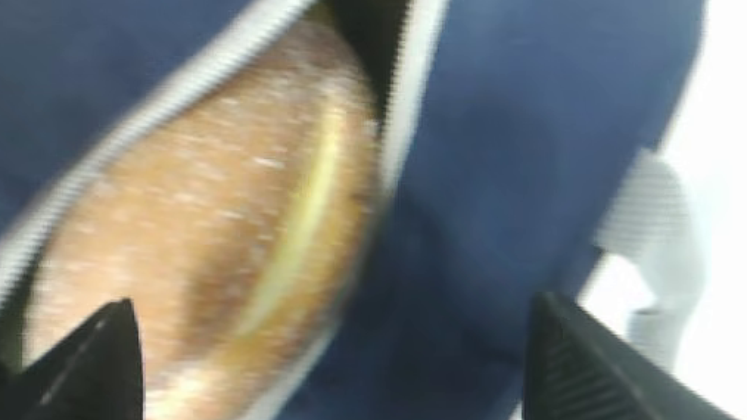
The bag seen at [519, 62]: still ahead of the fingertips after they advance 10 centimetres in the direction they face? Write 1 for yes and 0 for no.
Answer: 0
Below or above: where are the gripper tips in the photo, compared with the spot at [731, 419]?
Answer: above
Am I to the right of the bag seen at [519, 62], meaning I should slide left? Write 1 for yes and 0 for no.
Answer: 0
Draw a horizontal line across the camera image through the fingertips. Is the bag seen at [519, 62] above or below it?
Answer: above
